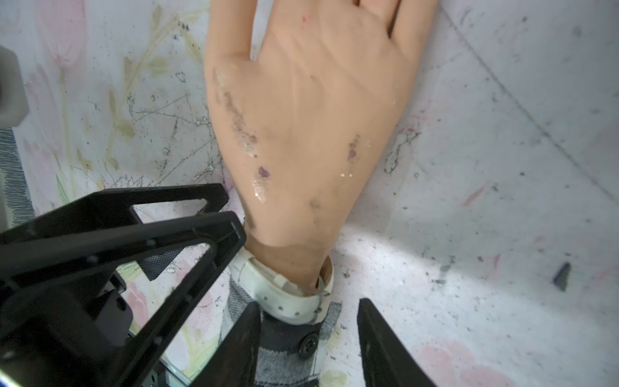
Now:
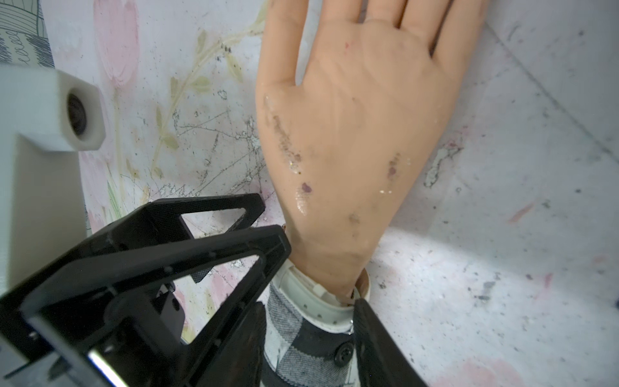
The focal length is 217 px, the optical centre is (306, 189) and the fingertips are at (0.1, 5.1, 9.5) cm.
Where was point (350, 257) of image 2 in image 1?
[312, 244]
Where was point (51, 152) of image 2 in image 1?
out of view
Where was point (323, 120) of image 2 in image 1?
[280, 99]
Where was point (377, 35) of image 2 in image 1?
[335, 10]
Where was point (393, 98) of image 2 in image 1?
[352, 77]
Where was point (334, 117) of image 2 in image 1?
[292, 96]
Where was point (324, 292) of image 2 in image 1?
[286, 282]
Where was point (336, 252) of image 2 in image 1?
[298, 240]
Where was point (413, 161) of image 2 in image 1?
[372, 143]
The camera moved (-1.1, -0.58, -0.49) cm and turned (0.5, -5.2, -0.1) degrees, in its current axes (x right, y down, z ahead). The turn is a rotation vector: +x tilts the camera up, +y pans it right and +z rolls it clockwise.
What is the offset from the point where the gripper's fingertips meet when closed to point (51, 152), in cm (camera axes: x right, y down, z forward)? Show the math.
Same point in image 1: out of view, so can't triangulate
Depth by eye ~ 9.1 cm
Right of the camera = (x - centre x) * depth / focal length = (51 - 306) * 9.1 / 217 = -10.7 cm
Down from the camera = (y - centre y) * depth / focal length = (152 - 189) * 9.1 / 217 = -1.6 cm
Offset = (right, down, depth) - fingertips = (-10.7, -1.6, 9.1) - (0.1, 5.1, 9.5) = (-10.8, -6.7, -0.4) cm
Between the fingers? no
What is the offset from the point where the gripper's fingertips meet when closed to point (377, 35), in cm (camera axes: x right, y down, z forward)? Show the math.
Same point in image 1: (335, 10)
Lens distortion: small
Without the rotation = (335, 10) rotated by (-0.5, 5.2, 0.1) degrees = (355, 10)
Shift in y = 10 - 35 = -25 px
Pixels from centre = 10 - 189 = -179 px
Depth = (focal length * move down - pixels from centre * move ahead) / shift = (217 * (-0.58) - (-179) * (-0.49)) / (-25) = (-125.86 - 87.71) / (-25) = -213.57 / (-25) = 8.5 cm
Right of the camera ~ 2.8 cm
Down from the camera ~ -5.7 cm
Offset = (right, down, depth) - fingertips = (2.8, -5.7, 8.5) - (0.1, 5.1, 9.5) = (2.7, -10.8, -1.0) cm
Between the fingers? no
